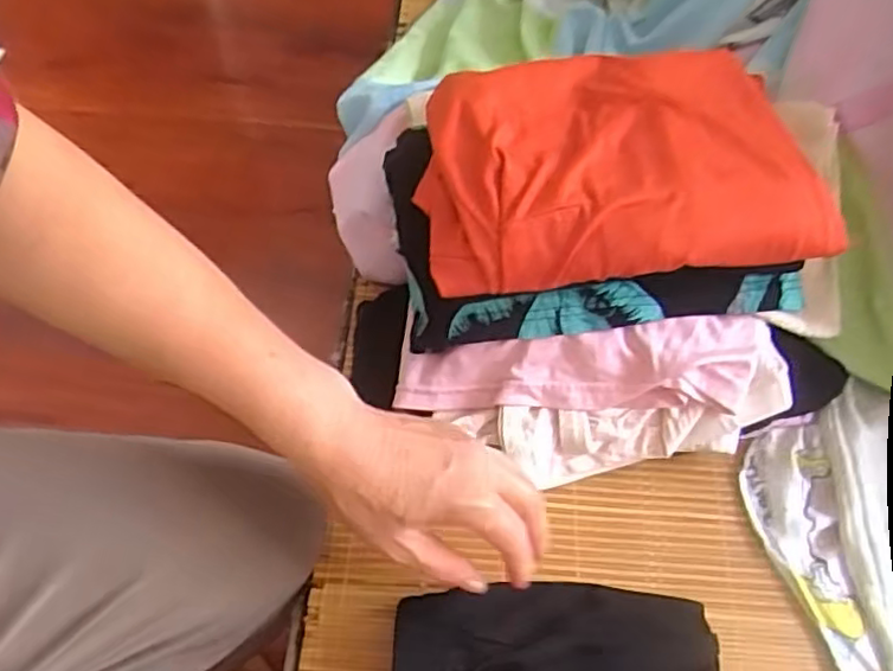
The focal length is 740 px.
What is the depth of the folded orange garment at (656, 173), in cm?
48.3
